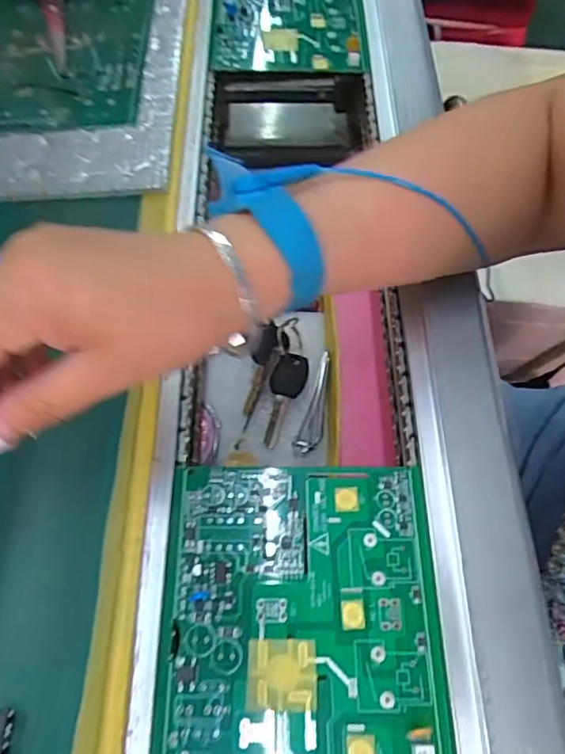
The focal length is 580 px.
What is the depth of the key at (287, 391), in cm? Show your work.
Edge pixels: (306, 358), (263, 443)
Physical span: about 6.5 cm
Span in pixels = sqrt((306 - 263)^2 + (443 - 358)^2) = 95 px
Depth = focal length * physical span / span in pixels = 580 * 6.5 / 95 = 39.7 cm
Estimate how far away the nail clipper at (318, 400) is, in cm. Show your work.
Edge pixels: (328, 353), (295, 452)
Physical span: about 7.1 cm
Span in pixels = sqrt((328 - 295)^2 + (452 - 353)^2) = 104 px
Depth = focal length * physical span / span in pixels = 580 * 7.1 / 104 = 39.6 cm
